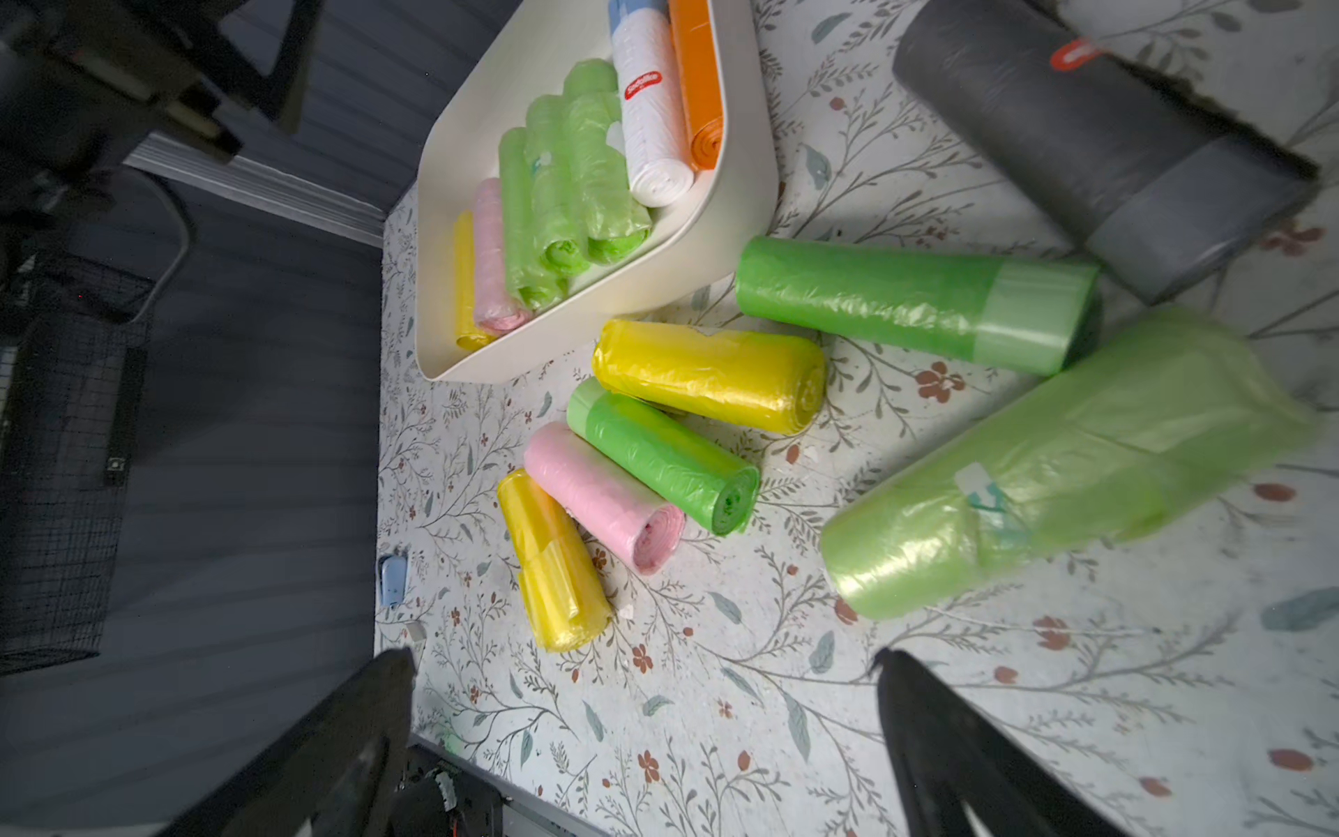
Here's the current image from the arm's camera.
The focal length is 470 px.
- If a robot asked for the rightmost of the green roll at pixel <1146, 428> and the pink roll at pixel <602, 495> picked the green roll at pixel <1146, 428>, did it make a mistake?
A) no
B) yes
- A)
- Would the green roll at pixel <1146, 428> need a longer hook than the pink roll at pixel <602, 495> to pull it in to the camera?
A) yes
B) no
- B)
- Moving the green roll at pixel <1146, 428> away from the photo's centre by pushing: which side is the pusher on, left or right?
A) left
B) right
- A)
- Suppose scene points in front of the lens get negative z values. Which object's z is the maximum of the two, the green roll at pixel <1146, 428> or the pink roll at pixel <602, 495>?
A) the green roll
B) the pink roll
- A)
